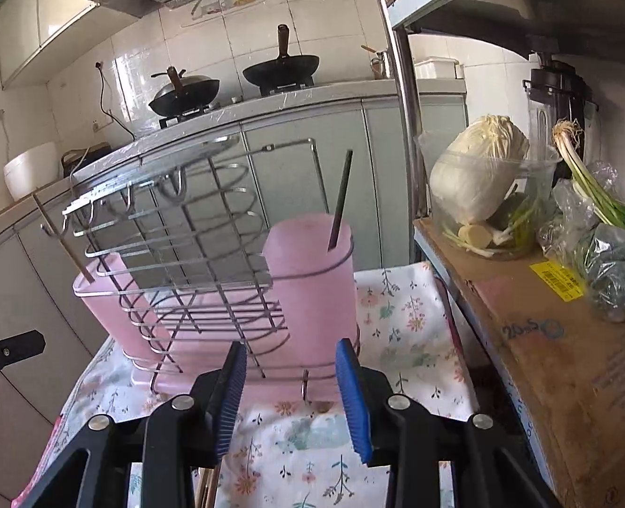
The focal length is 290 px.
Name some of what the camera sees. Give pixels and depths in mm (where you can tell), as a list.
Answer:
- dark utensil handle (341, 201)
- cardboard box (572, 367)
- metal shelf post (402, 102): 426 mm

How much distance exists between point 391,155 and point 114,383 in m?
0.956

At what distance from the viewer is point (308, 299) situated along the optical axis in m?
0.188

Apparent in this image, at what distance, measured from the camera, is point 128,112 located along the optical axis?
122.8 centimetres

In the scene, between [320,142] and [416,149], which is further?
[320,142]

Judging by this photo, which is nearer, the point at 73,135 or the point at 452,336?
the point at 452,336

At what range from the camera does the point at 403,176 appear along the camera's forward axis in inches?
37.22

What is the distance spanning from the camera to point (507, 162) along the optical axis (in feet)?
1.004

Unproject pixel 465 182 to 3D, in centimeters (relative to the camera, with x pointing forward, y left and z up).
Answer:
(33.3, -20.0, 9.6)

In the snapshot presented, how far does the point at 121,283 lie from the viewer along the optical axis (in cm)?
23.7

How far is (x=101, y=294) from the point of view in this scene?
0.692 ft

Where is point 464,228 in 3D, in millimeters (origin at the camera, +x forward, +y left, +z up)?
(381, -221, 39)

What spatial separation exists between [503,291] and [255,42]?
1.463m

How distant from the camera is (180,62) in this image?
1.141 m

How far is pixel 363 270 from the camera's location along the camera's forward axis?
113.2 cm

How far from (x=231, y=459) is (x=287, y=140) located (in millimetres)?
868

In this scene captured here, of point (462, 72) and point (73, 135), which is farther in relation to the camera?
point (73, 135)

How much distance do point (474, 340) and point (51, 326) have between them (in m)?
1.176
